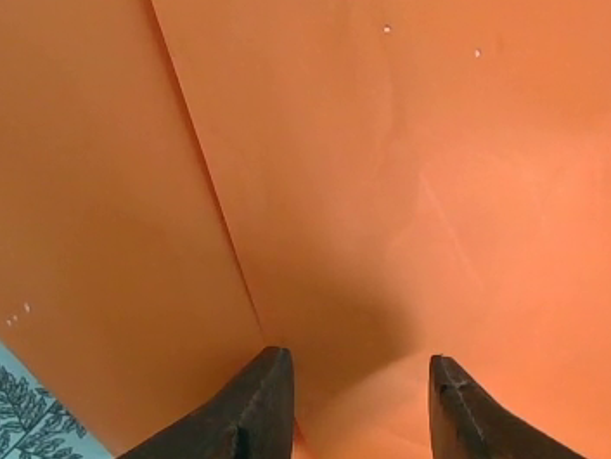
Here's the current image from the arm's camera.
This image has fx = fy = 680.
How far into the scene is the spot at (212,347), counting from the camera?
About 15.5cm.
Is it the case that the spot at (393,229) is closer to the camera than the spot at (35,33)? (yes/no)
No.
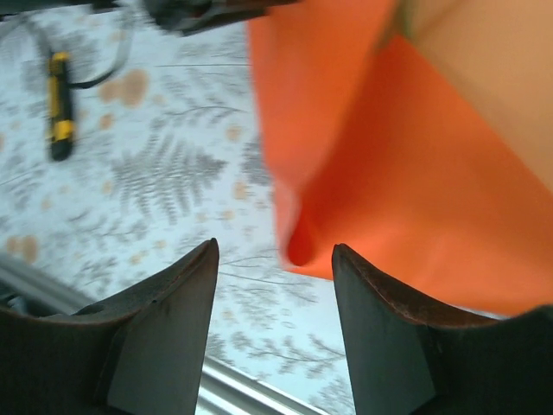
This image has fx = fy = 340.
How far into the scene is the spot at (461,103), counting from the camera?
About 25.2cm.
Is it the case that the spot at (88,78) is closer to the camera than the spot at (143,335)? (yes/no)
No.
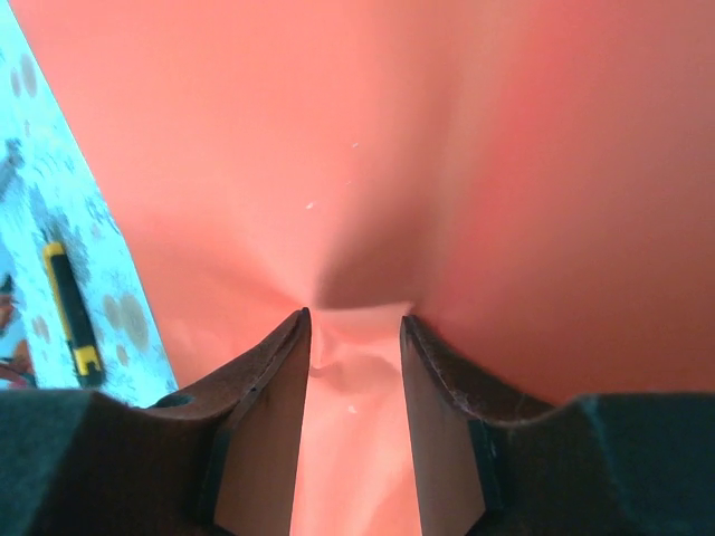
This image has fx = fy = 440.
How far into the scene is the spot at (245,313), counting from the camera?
About 20.0cm.
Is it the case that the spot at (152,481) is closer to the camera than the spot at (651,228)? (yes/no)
Yes.
